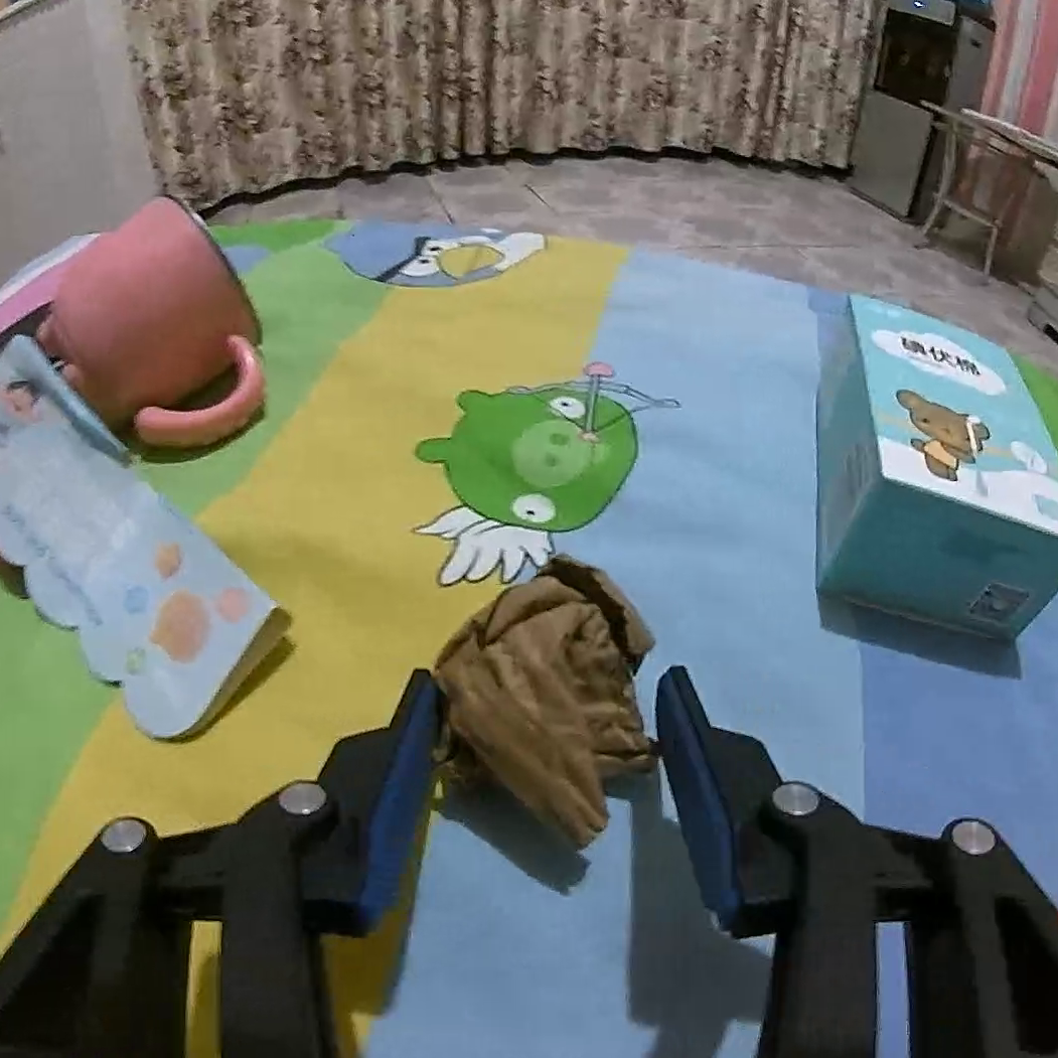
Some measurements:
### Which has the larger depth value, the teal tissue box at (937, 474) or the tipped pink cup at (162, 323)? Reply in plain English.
Checking the teal tissue box at (937, 474) against the tipped pink cup at (162, 323), the farther from the camera turns out to be the tipped pink cup.

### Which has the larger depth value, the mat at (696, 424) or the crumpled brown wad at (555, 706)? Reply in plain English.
Checking the mat at (696, 424) against the crumpled brown wad at (555, 706), the farther from the camera turns out to be the mat.

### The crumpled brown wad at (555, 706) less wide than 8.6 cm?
yes

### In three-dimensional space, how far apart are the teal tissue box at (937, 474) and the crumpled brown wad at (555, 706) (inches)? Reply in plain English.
The distance separating the teal tissue box at (937, 474) and the crumpled brown wad at (555, 706) is roughly 4 in.

